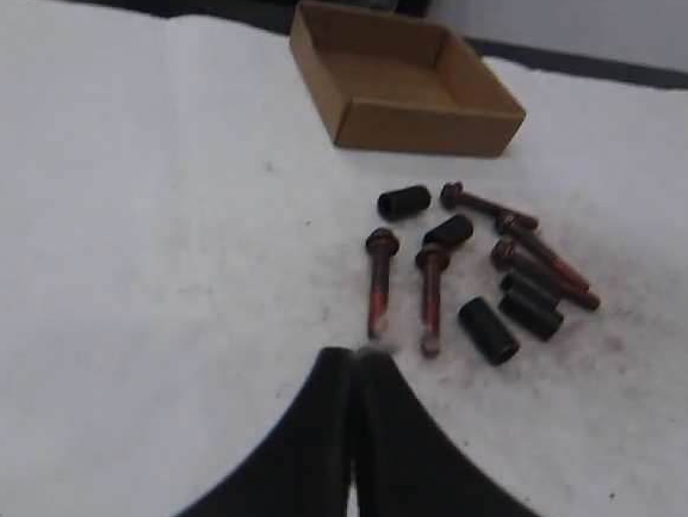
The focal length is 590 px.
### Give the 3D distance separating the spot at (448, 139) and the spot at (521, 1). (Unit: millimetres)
approximately 810 mm

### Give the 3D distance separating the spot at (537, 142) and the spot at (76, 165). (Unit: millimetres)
approximately 437 mm

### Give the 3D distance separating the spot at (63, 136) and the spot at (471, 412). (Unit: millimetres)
approximately 295 mm

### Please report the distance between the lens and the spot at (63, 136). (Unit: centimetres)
approximately 37.0 cm

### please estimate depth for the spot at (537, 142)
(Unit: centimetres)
approximately 59.8 cm

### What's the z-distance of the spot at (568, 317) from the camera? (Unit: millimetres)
approximately 397 mm

